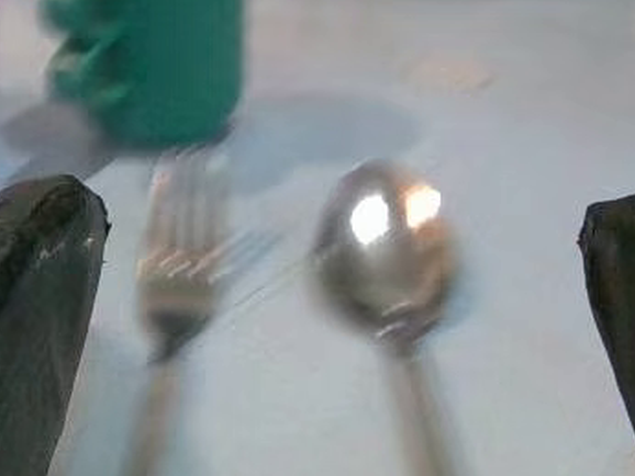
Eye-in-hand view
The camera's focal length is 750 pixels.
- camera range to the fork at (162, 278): 22.9 centimeters.
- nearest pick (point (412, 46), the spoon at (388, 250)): The spoon at (388, 250).
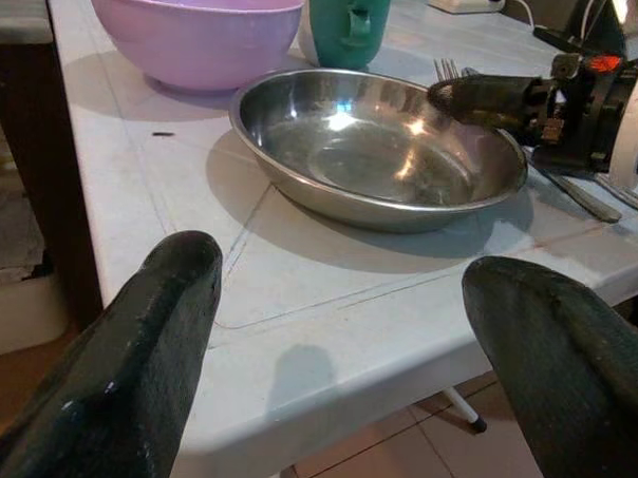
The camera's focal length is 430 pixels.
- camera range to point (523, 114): 22.9 centimeters.
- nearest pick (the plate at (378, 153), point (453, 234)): Point (453, 234).
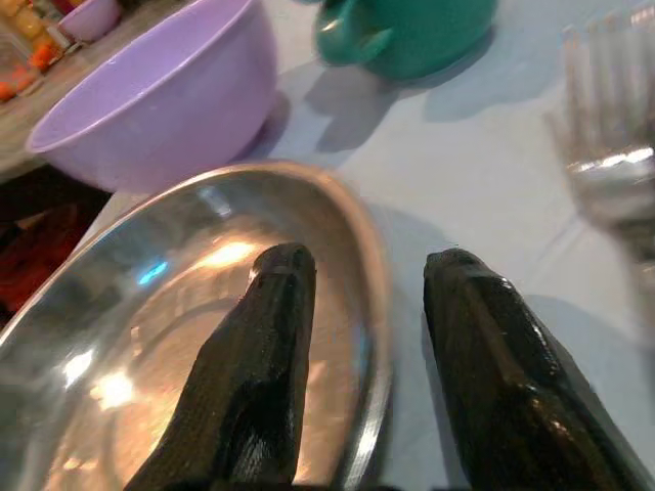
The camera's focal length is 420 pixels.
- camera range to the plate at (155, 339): 17.4 centimeters.
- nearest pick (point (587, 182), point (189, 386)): Point (189, 386).
